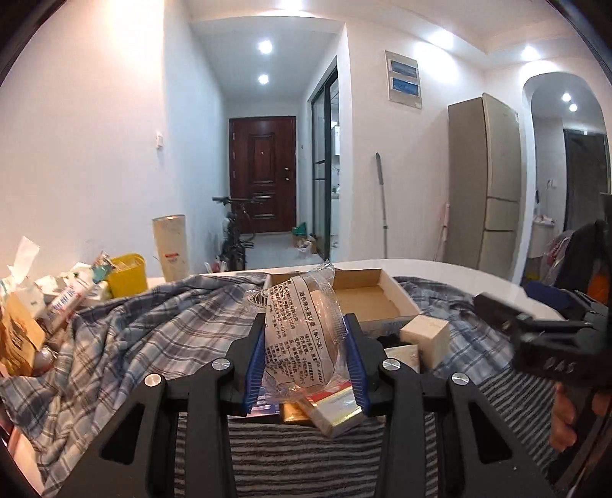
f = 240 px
the spot at pixel (305, 454) vs the spot at pixel (270, 89) nearer camera: the spot at pixel (305, 454)
the spot at pixel (328, 369) compared to the spot at pixel (286, 185), nearer: the spot at pixel (328, 369)
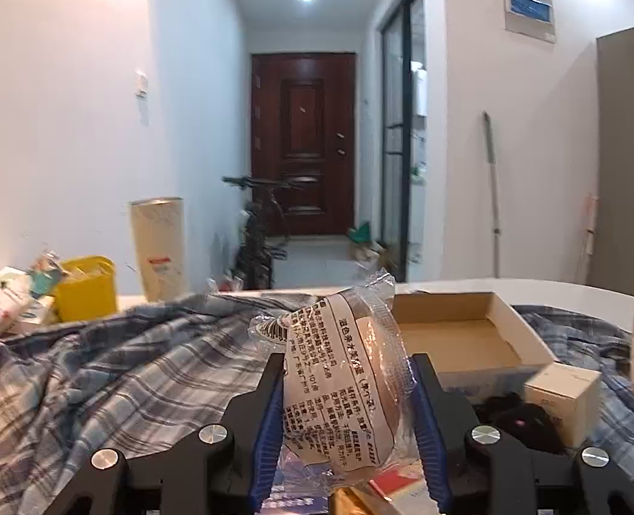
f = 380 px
the spot at pixel (222, 407) vs the spot at pixel (235, 190) nearer camera: the spot at pixel (222, 407)
the spot at pixel (557, 310) compared to the spot at pixel (255, 285), nearer: the spot at pixel (557, 310)
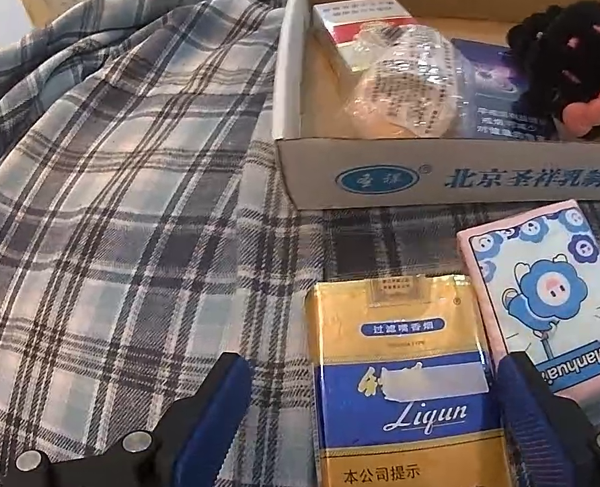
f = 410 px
the spot at pixel (569, 220) compared to the spot at pixel (56, 100), nearer: the spot at pixel (569, 220)
